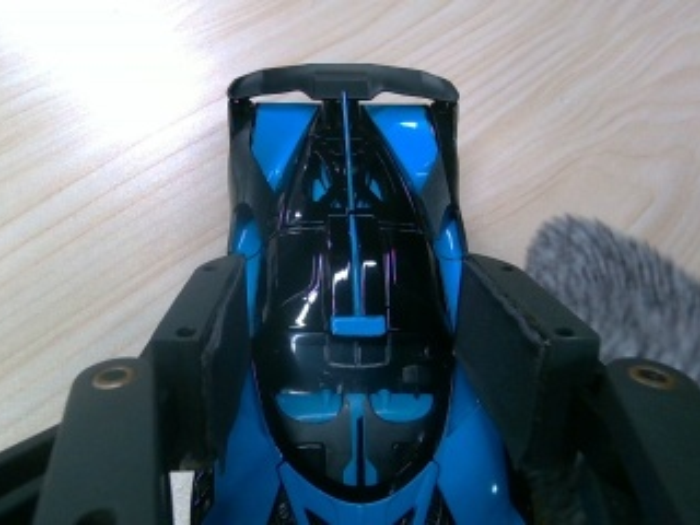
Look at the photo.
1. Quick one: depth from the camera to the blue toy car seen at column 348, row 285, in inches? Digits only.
3.6
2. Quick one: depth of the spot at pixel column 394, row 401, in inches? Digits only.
3.4
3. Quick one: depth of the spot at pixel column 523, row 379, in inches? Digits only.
2.9
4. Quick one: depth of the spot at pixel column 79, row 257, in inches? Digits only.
5.5
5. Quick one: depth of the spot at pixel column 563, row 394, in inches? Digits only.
2.8
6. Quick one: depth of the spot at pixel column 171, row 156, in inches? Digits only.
6.5
